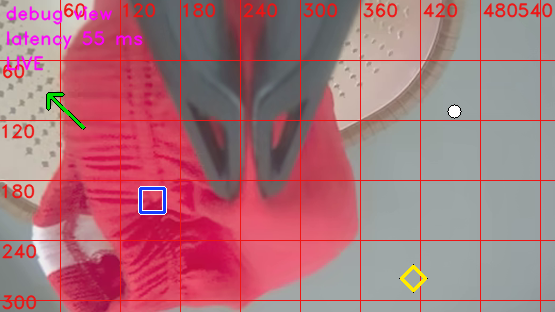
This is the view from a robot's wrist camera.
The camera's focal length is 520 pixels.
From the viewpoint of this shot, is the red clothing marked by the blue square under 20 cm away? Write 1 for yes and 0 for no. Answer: 1
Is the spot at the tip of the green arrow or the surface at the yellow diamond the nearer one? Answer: spot at the tip of the green arrow
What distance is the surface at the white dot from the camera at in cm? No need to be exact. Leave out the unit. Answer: 49
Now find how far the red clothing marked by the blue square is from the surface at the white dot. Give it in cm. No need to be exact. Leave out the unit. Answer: 42
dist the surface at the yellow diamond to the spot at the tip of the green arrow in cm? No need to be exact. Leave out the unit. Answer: 40
